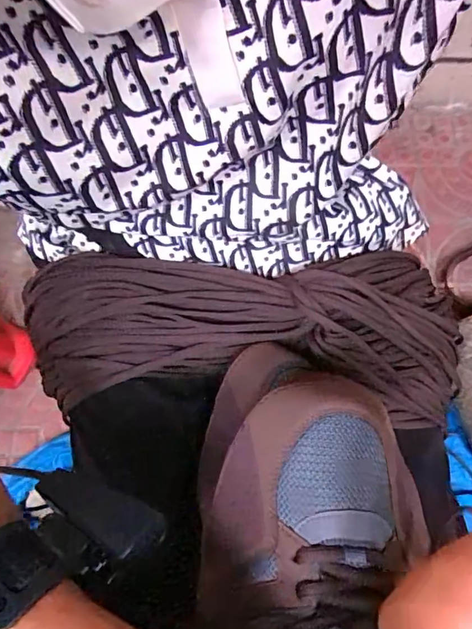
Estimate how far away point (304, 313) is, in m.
0.310
